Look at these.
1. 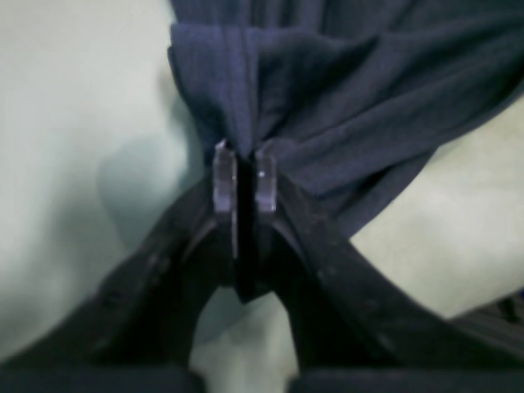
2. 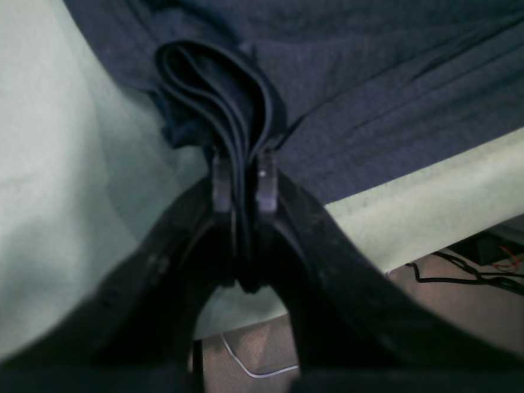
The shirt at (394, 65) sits 6 inches from the camera.
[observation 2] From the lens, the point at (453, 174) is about 6 inches away.
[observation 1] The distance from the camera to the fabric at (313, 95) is 6 inches.
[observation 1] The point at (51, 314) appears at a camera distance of 5 inches.
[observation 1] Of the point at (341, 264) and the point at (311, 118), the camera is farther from the point at (311, 118).
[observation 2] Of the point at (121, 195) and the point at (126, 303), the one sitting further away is the point at (121, 195).
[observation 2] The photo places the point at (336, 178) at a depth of 6 inches.
